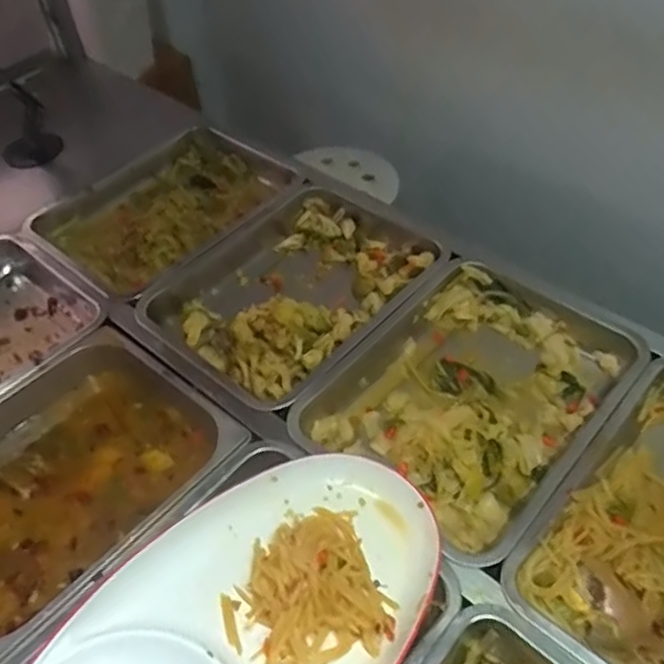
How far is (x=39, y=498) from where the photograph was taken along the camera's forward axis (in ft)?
2.350

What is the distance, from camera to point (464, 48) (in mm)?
1960

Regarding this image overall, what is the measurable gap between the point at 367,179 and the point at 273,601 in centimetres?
118.0

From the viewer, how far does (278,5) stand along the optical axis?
1.796 m

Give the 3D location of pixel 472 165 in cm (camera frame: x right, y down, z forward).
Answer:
(44.8, -53.2, 214.6)

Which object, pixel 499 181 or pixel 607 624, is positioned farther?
pixel 499 181

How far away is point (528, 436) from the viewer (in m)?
0.722

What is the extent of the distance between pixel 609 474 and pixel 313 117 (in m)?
1.509

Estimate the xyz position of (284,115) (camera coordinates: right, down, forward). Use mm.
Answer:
(-136, -624, 1937)

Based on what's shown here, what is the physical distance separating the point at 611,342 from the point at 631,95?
151.3cm

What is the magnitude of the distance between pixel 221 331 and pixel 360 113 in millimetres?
1290

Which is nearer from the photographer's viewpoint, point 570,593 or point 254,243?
point 570,593

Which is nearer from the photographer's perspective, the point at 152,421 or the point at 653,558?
the point at 653,558

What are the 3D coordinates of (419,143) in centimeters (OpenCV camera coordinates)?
(26.6, -57.5, 204.8)

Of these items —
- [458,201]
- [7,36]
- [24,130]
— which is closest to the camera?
[24,130]

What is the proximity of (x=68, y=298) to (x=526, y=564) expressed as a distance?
661 millimetres

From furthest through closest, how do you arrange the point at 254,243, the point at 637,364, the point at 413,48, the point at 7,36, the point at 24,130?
the point at 413,48, the point at 7,36, the point at 24,130, the point at 254,243, the point at 637,364

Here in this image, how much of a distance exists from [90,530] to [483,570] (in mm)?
386

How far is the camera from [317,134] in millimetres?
1963

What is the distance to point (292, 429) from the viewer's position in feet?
2.340

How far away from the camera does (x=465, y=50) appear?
195.7cm

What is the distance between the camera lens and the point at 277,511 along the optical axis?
53.8 cm

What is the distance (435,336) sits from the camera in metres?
0.831
